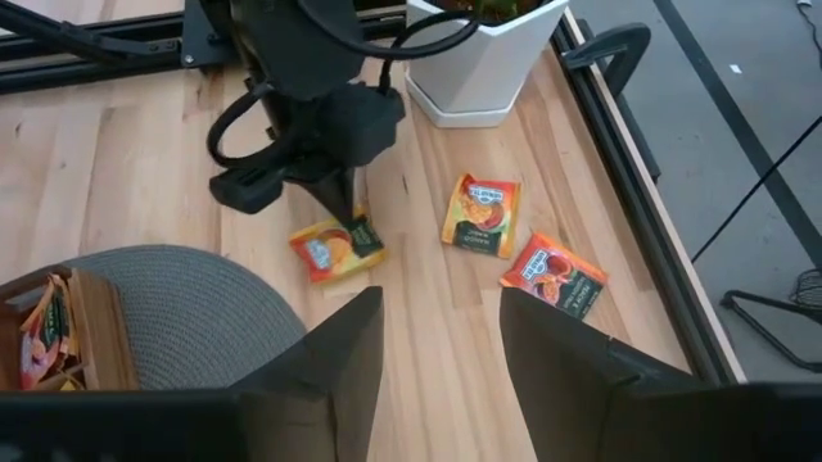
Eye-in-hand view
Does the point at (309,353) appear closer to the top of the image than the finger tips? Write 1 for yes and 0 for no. 0
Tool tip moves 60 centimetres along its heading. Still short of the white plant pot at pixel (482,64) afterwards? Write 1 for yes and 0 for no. 0
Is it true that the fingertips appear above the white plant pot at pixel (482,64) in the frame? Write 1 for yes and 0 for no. 0
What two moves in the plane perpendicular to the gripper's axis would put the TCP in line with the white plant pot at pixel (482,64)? 5 centimetres right and 7 centimetres up
